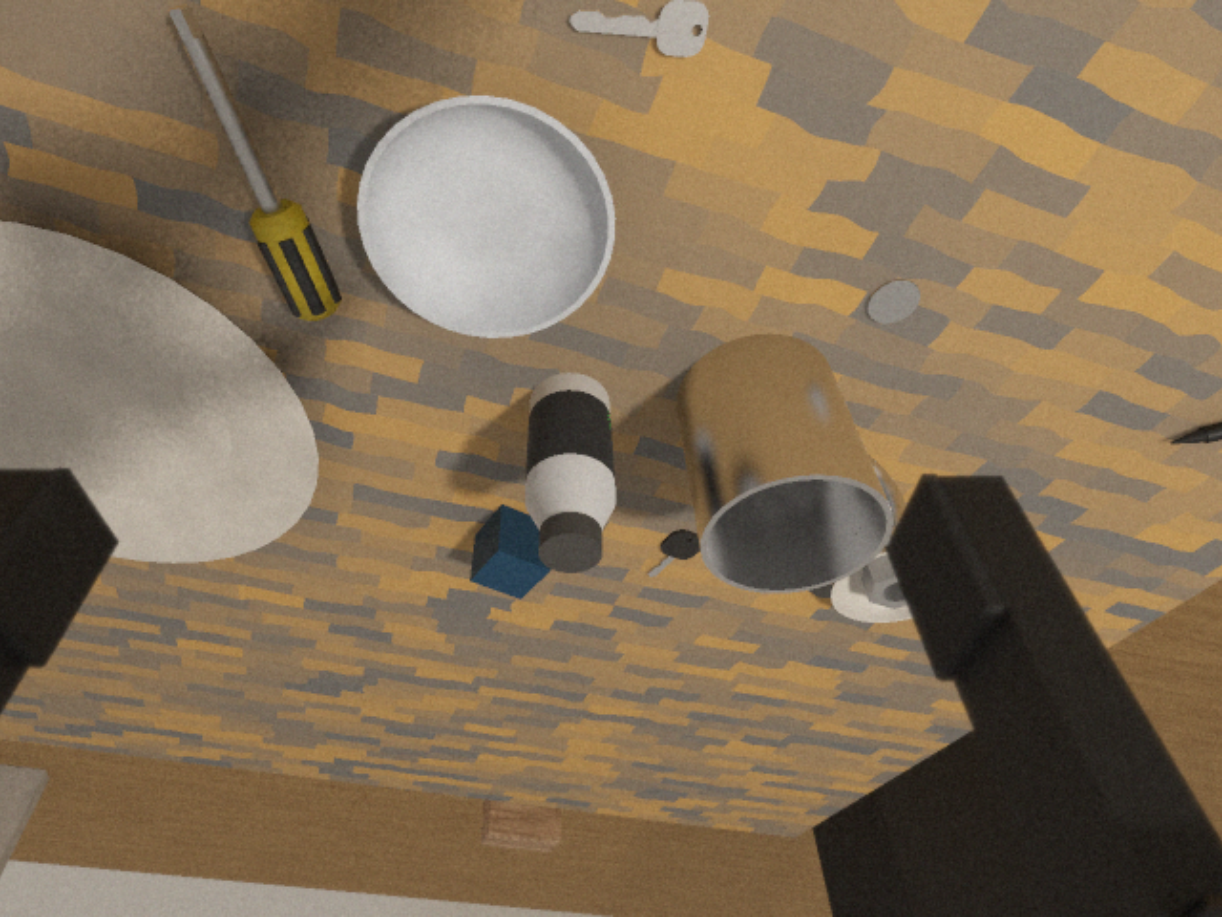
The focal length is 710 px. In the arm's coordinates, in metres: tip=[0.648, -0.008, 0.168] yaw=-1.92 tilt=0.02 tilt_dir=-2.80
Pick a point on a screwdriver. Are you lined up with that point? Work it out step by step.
Screwdriver: at (275, 214)
Spot straight below the gripper: (541, 0)
Gap right in the picture: about -0.117 m
Gap up in the picture: about -0.074 m
Picture right, in the arm's axes = (cos(yaw), sin(yaw)) = (cos(-1.92), sin(-1.92)) = (-0.342, -0.940)
Picture up, in the arm's axes = (-sin(yaw), cos(yaw)) = (0.940, -0.342)
Move = gap right * picture right + gap up * picture up = -0.117 * (-0.342, -0.940) + (-0.074) * (0.940, -0.342) = (-0.030, 0.135) m
Goal = tip + move = (0.648, -0.008) + (-0.030, 0.135) = (0.618, 0.127) m
Length of the move = sqrt((-0.030)^2 + 0.135^2) = 0.138 m
Lined up (within 0.02 m)? 0.138 >= 0.02, so no
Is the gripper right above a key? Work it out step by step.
Key: at (661, 27)
Spot straight below the gripper: (541, 0)
Gap right in the picture: about 0.046 m
Gap up in the picture: about -0.009 m
Picture right, in the arm's axes = (cos(yaw), sin(yaw)) = (cos(-1.92), sin(-1.92)) = (-0.342, -0.940)
Picture up, in the arm's axes = (-sin(yaw), cos(yaw)) = (0.940, -0.342)
Move = gap right * picture right + gap up * picture up = 0.046 * (-0.342, -0.940) + (-0.009) * (0.940, -0.342) = (-0.024, -0.040) m
Goal = tip + move = (0.648, -0.008) + (-0.024, -0.040) = (0.624, -0.048) m
Length of the move = sqrt((-0.024)^2 + (-0.040)^2) = 0.047 m
Lined up (within 0.02 m)? 0.047 >= 0.02, so no
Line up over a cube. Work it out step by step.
Cube: at (508, 553)
Spot straight below the gripper: (541, 0)
Gap right in the picture: about -0.027 m
Gap up in the picture: about -0.290 m
Picture right, in the arm's axes = (cos(yaw), sin(yaw)) = (cos(-1.92), sin(-1.92)) = (-0.342, -0.940)
Picture up, in the arm's axes = (-sin(yaw), cos(yaw)) = (0.940, -0.342)
Move = gap right * picture right + gap up * picture up = -0.027 * (-0.342, -0.940) + (-0.290) * (0.940, -0.342) = (-0.263, 0.125) m
Goal = tip + move = (0.648, -0.008) + (-0.263, 0.125) = (0.385, 0.117) m
Length of the move = sqrt((-0.263)^2 + 0.125^2) = 0.291 m
Lined up before moving (within 0.02 m)? 0.291 >= 0.02, so no
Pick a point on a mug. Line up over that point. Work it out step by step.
Mug: at (776, 436)
Spot straight below the gripper: (541, 0)
Gap right in the picture: about 0.104 m
Gap up in the picture: about -0.154 m
Picture right, in the arm's axes = (cos(yaw), sin(yaw)) = (cos(-1.92), sin(-1.92)) = (-0.342, -0.940)
Picture up, in the arm's axes = (-sin(yaw), cos(yaw)) = (0.940, -0.342)
Move = gap right * picture right + gap up * picture up = 0.104 * (-0.342, -0.940) + (-0.154) * (0.940, -0.342) = (-0.180, -0.045) m
Goal = tip + move = (0.648, -0.008) + (-0.180, -0.045) = (0.468, -0.053) m
Length of the move = sqrt((-0.180)^2 + (-0.045)^2) = 0.186 m
Lined up before moving (within 0.02 m)? 0.186 >= 0.02, so no
